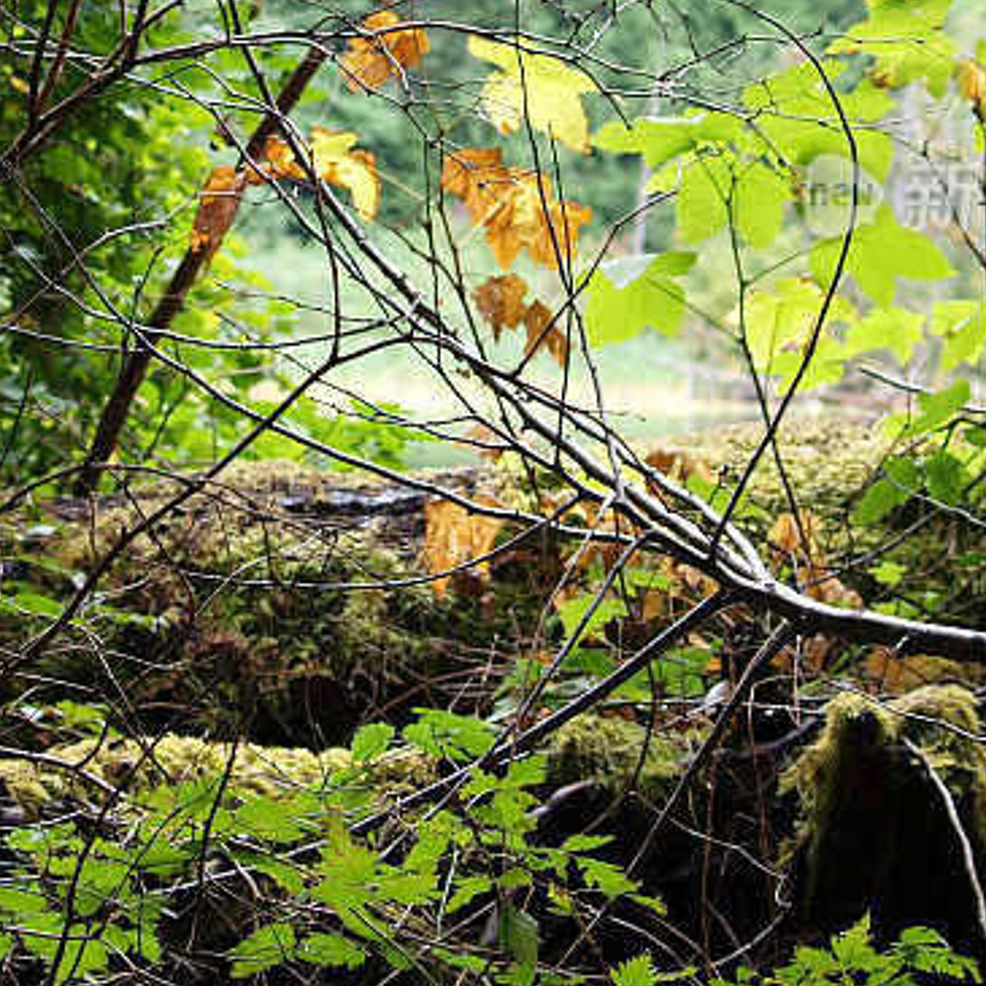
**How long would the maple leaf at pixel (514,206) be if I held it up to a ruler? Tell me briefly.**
Looks like 13cm.

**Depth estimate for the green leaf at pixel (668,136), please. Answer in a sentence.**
Its depth is about 161cm.

